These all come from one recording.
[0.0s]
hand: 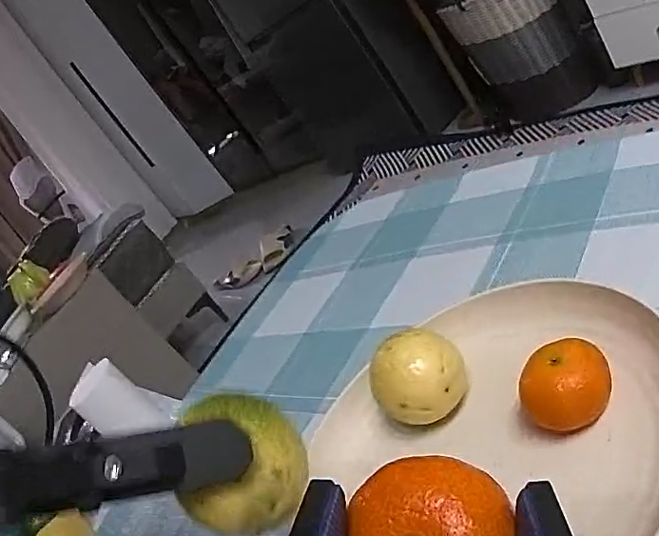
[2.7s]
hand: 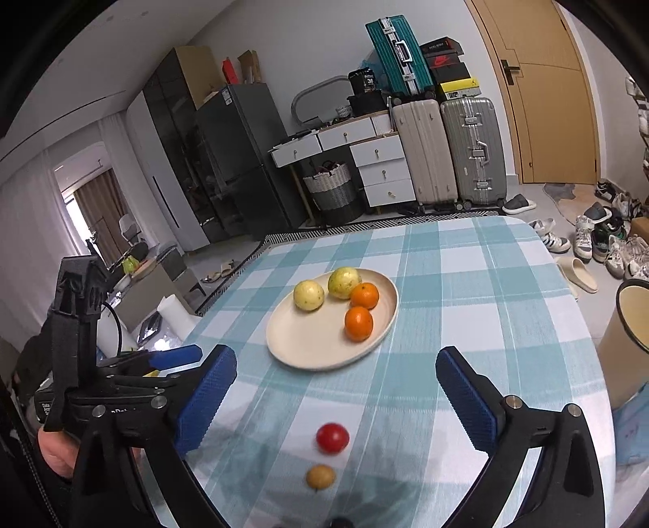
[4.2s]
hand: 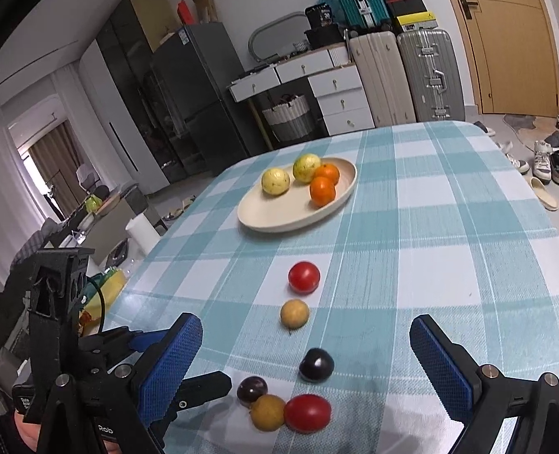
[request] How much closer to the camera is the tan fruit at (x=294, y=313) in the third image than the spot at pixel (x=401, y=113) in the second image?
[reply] 1.05 m
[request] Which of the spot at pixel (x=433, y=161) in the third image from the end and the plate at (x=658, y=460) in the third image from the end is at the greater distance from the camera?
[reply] The spot at pixel (x=433, y=161) in the third image from the end
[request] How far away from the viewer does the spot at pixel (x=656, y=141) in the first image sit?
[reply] 0.37 m
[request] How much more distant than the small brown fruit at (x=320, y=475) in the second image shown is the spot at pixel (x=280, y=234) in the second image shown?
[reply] 2.05 m
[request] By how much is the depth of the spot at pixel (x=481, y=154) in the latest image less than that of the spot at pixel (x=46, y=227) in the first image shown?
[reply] 1.62 m
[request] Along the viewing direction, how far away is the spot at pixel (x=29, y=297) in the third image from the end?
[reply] 1.34 m
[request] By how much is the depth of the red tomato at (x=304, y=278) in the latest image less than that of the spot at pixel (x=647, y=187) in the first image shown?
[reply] 0.10 m
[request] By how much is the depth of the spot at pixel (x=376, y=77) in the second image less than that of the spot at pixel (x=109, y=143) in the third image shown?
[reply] 1.63 m
